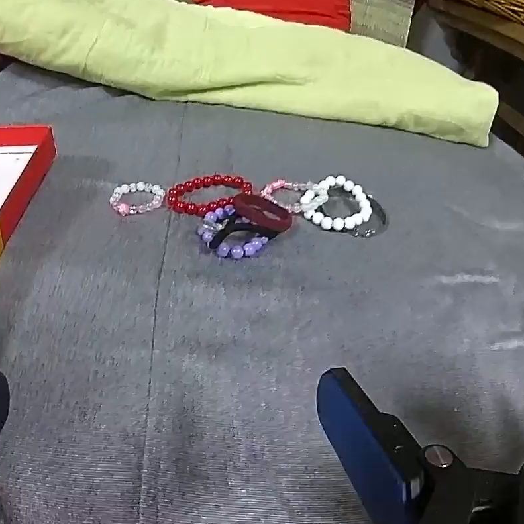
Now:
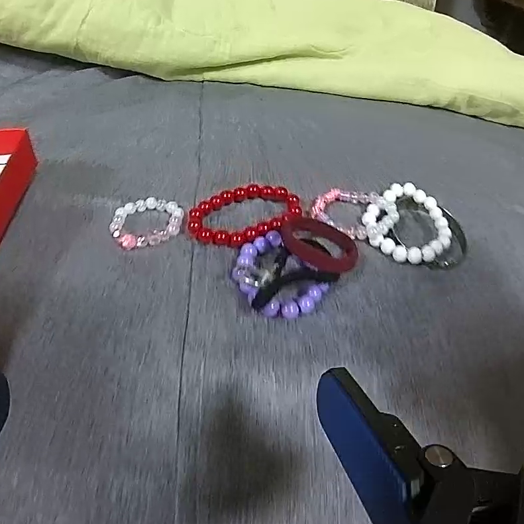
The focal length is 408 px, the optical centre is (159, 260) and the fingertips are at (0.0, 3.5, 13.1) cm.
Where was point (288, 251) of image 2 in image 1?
[239, 215]
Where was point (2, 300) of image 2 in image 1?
[26, 249]
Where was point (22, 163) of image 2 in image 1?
[45, 153]
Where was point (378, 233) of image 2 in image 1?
[310, 208]
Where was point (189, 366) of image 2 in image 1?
[163, 283]
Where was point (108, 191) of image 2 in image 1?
[108, 176]
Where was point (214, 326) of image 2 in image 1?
[182, 261]
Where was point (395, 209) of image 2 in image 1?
[326, 193]
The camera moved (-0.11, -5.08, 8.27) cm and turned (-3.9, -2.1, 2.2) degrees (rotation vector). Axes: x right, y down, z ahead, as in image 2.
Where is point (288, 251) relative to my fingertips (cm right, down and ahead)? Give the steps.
Match in image 1: (239, 215)
Lens distortion: small
Without the rotation = (239, 215) rotated by (3.9, 2.1, -2.2) degrees = (253, 183)
Shift in y = 183 − 251 = -68 px
Pixels from centre = 183 − 260 = -77 px
Depth = (focal length × move down − pixels from centre × move ahead) ÷ shift = (408 × (-5.08) − (-77) × 8.27) ÷ (-68) = (-2072.64 − (-636.79)) ÷ (-68) = -1435.85 ÷ (-68) = 21.1 cm
Right of the camera ≈ 6.9 cm
Down from the camera ≈ -0.4 cm
From the fingertips = (right, down, depth) − fingertips = (6.9, -0.4, 21.1) − (0.0, 3.5, 13.1) = (6.9, -3.9, 8.0) cm
If I closed now, would that point be between the fingertips? no
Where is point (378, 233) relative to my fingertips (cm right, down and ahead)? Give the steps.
Match in image 1: (310, 208)
Lens distortion: large, but it mostly cancels out here
Without the rotation = (310, 208) rotated by (3.9, 2.1, -2.2) degrees = (326, 172)
Shift in y = 172 − 233 = -61 px
Pixels from centre = 172 − 260 = -88 px
Depth = (focal length × move down − pixels from centre × move ahead) ÷ shift = (408 × (-5.08) − (-88) × 8.27) ÷ (-61) = (-2072.64 − (-727.76)) ÷ (-61) = -1344.88 ÷ (-61) = 22.0 cm
Right of the camera ≈ 13.2 cm
Down from the camera ≈ -1.6 cm
From the fingertips = (right, down, depth) − fingertips = (13.2, -1.6, 22.0) − (0.0, 3.5, 13.1) = (13.2, -5.1, 8.9) cm
If I closed now, would that point be between the fingertips? no
